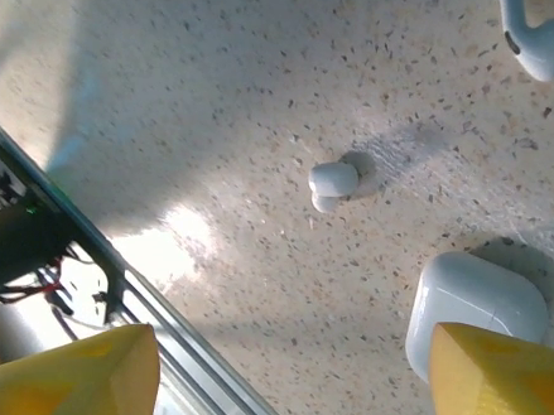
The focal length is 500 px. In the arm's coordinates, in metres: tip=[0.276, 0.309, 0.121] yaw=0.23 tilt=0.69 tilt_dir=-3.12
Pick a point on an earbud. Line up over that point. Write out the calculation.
Earbud: at (545, 49)
Going straight down, the gripper lands at: (487, 182)
Offset right in the image ~ 0.016 m
Offset up in the image ~ 0.049 m
Image right, in the arm's axes = (cos(yaw), sin(yaw)) = (cos(0.23), sin(0.23)) = (0.974, 0.228)
Image up, in the arm's axes = (-sin(yaw), cos(yaw)) = (-0.228, 0.974)
Move = offset right * image right + offset up * image up = 0.016 * (0.974, 0.228) + 0.049 * (-0.228, 0.974) = (0.004, 0.051) m
Goal = tip + move = (0.276, 0.309) + (0.004, 0.051) = (0.280, 0.360) m
Length of the move = sqrt(0.004**2 + 0.051**2) = 0.051 m
Already lined up (within 0.02 m)? 0.051 >= 0.02, so no
